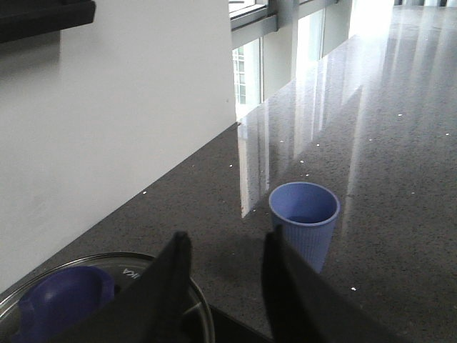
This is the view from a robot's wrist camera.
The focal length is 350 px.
How far is the pale blue ribbed cup at (303, 207) in front of your fingers, counting only the direction they point in inches? Roughly is fine.
Answer:
Roughly 12 inches ahead of the tips.
Work out how far left or right the pale blue ribbed cup at (303, 207) is from the claw. I need it in inches. Roughly is fine.
Answer:
4 inches to the right to line up with the pale blue ribbed cup at (303, 207).
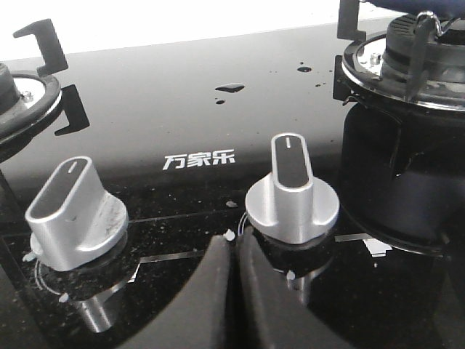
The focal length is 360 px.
How far is the silver knob at (291, 205) in front of your fingers, counting only the direction they point in inches? Roughly is fine.
Answer:
Roughly 1 inch ahead of the tips.
Work out how far left or right the silver knob at (291, 205) is from the claw. I need it in inches. Roughly is fine.
Answer:
1 inch to the right to line up with the silver knob at (291, 205).
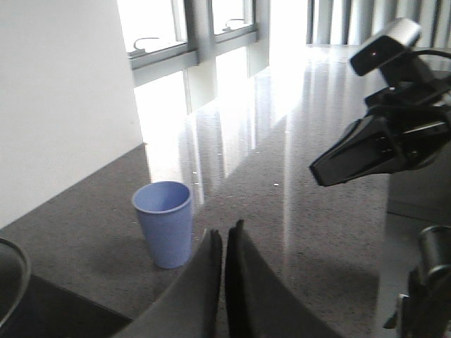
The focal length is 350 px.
How far is the pale blue ribbed cup at (162, 203) in front of your fingers, counting only the direction they point in inches? Roughly is fine.
Answer:
Roughly 14 inches ahead of the tips.
Work out how far left or right the pale blue ribbed cup at (162, 203) is from the claw. I need it in inches. Roughly is fine.
Answer:
4 inches to the left to line up with the pale blue ribbed cup at (162, 203).
